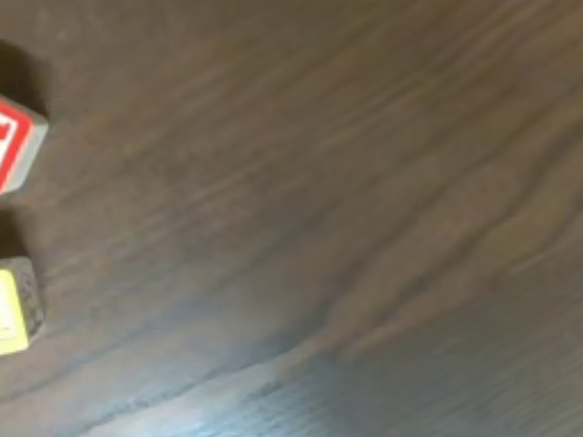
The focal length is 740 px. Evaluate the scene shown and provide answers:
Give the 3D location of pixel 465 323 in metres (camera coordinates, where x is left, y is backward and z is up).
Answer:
(-0.074, -0.316, -0.045)

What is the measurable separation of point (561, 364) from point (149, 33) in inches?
8.70

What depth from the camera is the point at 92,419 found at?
30.2cm

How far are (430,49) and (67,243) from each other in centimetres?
16.4

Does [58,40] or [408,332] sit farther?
[408,332]

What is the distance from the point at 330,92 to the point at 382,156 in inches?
1.31

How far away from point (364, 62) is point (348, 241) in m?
0.072

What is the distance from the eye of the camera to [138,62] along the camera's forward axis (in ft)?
0.950

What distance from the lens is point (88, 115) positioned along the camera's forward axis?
289 millimetres

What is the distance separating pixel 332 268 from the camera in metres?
0.307

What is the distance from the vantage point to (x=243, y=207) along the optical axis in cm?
30.0

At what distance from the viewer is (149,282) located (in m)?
0.299

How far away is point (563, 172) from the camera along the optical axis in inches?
12.33

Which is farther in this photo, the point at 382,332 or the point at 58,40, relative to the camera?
the point at 382,332

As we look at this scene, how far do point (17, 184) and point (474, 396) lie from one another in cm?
20.8

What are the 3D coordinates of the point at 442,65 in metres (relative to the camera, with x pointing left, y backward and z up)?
(-0.060, -0.303, 0.061)

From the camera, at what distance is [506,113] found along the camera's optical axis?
1.010 ft

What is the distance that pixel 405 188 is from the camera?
12.07 inches

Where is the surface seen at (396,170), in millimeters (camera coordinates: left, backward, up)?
(-43, -305, 19)

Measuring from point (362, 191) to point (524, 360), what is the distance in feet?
0.338
